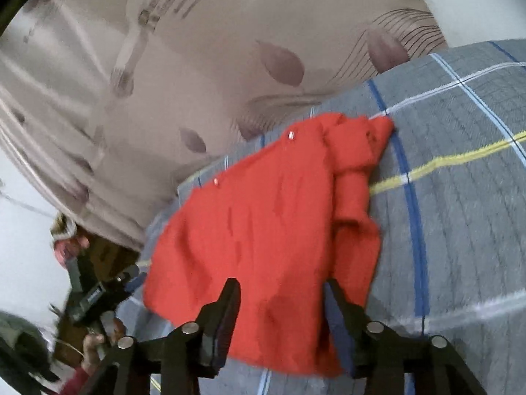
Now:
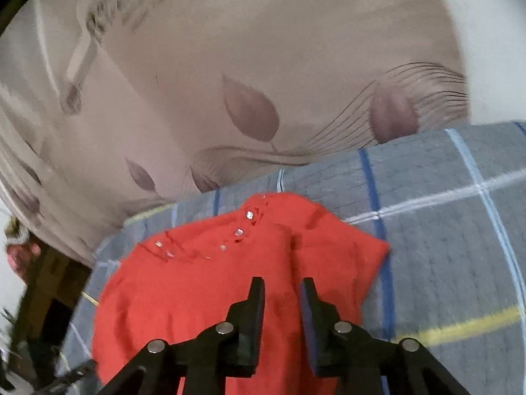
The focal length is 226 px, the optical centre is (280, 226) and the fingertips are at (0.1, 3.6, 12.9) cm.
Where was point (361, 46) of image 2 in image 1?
[349, 8]
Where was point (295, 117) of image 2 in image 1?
[315, 64]
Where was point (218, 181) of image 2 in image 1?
[262, 127]
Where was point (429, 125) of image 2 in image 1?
[416, 54]
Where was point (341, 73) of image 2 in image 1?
[341, 28]
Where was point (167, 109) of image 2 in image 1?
[214, 75]
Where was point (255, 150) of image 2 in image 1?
[289, 95]
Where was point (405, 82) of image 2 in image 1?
[388, 26]
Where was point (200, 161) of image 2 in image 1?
[245, 113]
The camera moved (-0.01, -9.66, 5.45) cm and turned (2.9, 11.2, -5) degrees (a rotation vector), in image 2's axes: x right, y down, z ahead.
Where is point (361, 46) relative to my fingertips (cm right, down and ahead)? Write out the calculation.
Same point in image 1: (349, 8)
Lens distortion: too large to triangulate
Estimated depth: about 14.6 cm
Right of the camera: about 7.2 cm
Down from the camera: about -16.2 cm
Offset = (right, down, depth) - fingertips = (7.2, -16.2, 14.6) - (0.1, 3.6, 12.9) = (7.1, -19.8, 1.7) cm
Would closing now pinch that exact spot? no
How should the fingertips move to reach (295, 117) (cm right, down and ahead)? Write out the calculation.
Same point in image 1: (315, 64)
Lens distortion: too large to triangulate
Estimated depth: about 22.0 cm
Right of the camera: about 1.5 cm
Down from the camera: about -11.5 cm
Offset = (right, down, depth) - fingertips = (1.5, -11.5, 22.0) - (0.1, 3.6, 12.9) = (1.4, -15.1, 9.1) cm
Would closing now pinch that exact spot? no
